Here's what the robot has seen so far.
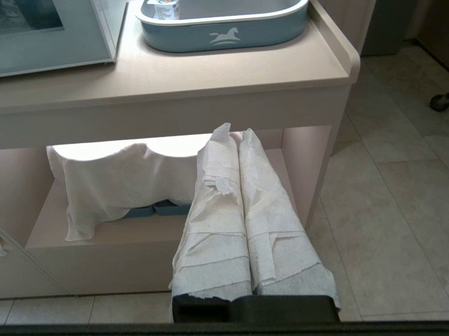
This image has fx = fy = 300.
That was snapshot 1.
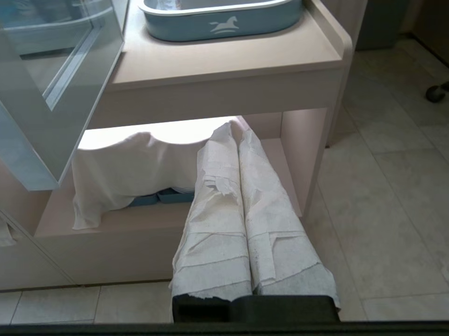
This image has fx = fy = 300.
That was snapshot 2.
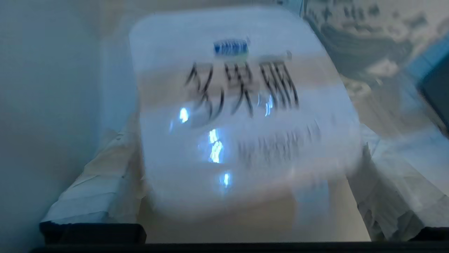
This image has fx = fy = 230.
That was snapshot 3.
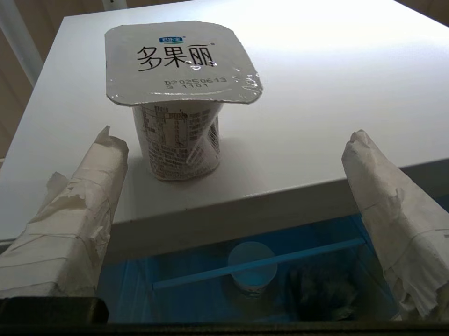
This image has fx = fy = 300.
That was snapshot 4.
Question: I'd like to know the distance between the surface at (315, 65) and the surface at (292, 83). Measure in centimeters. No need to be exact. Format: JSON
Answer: {"value_cm": 3}

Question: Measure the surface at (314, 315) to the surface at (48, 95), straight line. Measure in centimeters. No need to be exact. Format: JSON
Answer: {"value_cm": 42}

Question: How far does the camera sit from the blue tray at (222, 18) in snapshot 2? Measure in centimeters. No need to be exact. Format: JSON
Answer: {"value_cm": 58}

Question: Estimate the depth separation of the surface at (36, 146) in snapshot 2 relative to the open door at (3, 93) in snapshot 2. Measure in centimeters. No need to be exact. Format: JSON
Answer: {"value_cm": 4}

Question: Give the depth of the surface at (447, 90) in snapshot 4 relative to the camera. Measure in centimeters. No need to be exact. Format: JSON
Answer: {"value_cm": 23}

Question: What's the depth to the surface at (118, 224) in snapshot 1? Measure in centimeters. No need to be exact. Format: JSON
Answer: {"value_cm": 90}

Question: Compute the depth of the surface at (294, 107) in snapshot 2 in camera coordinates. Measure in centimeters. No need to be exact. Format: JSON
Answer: {"value_cm": 60}

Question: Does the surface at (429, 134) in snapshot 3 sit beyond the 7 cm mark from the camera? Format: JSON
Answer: {"value": true}

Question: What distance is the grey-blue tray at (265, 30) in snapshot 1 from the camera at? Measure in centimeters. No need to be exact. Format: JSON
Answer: {"value_cm": 56}

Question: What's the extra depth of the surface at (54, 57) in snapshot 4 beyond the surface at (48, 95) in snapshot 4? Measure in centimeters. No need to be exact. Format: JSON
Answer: {"value_cm": 5}

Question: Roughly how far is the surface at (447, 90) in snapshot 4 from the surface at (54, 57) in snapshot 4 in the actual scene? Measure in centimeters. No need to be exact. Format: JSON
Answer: {"value_cm": 34}

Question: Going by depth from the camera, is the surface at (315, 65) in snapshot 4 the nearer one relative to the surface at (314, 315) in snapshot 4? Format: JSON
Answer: {"value": true}

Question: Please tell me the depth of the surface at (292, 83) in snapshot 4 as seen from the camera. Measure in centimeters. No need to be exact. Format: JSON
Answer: {"value_cm": 24}

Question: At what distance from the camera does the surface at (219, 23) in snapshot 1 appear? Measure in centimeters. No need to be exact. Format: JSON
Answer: {"value_cm": 54}

